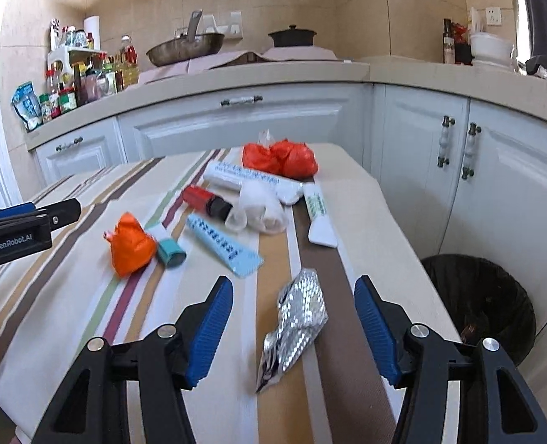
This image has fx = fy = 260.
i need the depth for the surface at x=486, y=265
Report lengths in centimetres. 35.5cm
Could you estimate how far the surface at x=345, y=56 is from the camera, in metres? 1.025m
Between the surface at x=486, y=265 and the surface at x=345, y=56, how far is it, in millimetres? 1120mm
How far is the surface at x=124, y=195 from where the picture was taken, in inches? 13.5in
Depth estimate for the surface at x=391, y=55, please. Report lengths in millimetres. 692mm
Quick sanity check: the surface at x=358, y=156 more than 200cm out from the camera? nope
